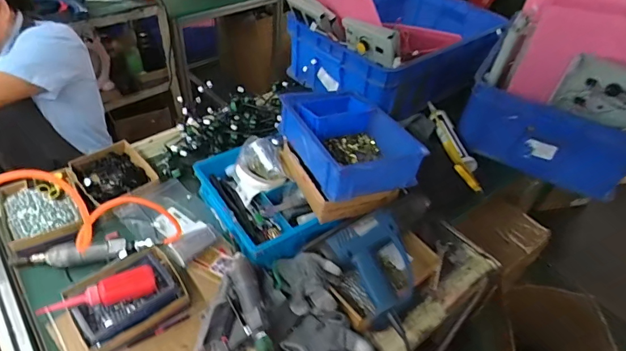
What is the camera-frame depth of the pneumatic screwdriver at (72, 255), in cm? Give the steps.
Edges: (10, 263), (153, 242)
Actual span across the view ≈ 27.1 cm
Apparent span = sqrt((153 - 10)^2 + (263 - 242)^2) = 145 px
Focal length ≈ 410 px
Distance = focal length * actual span / apparent span = 410 * 27.1 / 145 = 76.6 cm
